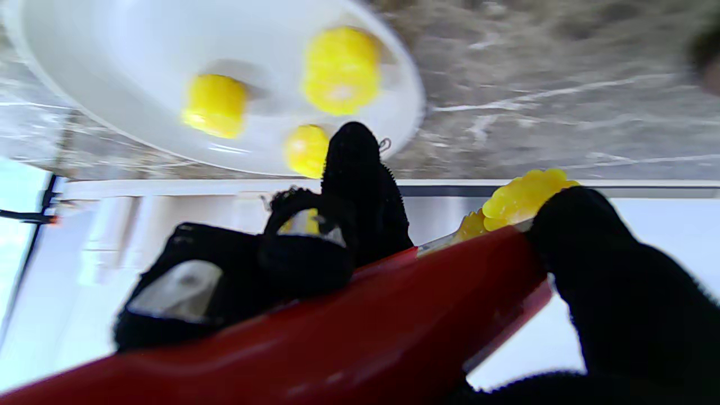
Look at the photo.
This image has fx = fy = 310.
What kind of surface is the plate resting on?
It rests on a brown and grey marble-look countertop with pale veins.

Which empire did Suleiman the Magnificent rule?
The Ottoman Empire

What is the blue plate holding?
The plate is white; it holds yellow pieces.

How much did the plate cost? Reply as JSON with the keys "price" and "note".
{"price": null, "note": "The photo doesn't show what the plate cost."}

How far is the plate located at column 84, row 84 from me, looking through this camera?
It's 21.6cm away.

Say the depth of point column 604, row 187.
Close to 45.7cm.

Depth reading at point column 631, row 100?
That's 24.3cm.

